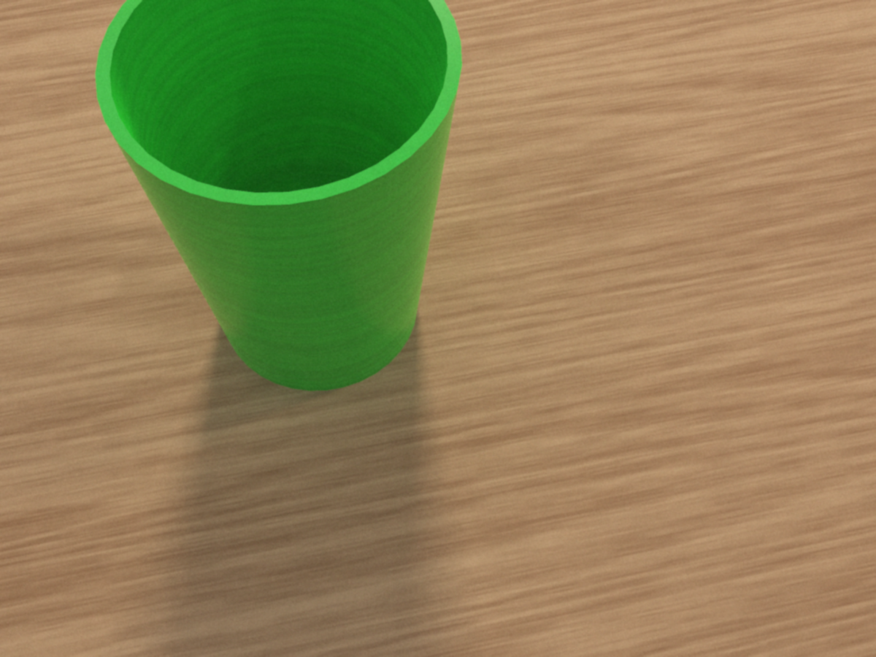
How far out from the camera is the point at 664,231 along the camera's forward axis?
356mm

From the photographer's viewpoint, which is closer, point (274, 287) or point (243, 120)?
point (274, 287)

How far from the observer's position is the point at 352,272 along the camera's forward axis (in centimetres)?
27.4

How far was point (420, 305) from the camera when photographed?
34.4 cm

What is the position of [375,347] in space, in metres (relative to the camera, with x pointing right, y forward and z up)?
(-0.016, 0.318, -0.005)

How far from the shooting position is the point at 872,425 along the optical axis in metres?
0.32

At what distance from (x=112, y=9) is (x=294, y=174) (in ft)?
0.37

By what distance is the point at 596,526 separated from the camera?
0.31m

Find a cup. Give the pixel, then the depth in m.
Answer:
(289, 130), 0.323 m

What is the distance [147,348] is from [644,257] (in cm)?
14.1

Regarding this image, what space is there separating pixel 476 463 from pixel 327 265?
7.9cm

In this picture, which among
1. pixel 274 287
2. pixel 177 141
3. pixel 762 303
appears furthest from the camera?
pixel 762 303

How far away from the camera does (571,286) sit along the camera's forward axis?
34.7cm

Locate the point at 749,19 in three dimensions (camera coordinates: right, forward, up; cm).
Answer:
(10.0, 39.9, 9.9)

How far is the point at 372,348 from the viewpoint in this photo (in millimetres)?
317

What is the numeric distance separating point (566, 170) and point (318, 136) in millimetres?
81

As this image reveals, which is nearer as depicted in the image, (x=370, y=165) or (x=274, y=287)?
(x=274, y=287)

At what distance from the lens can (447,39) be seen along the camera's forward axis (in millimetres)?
263
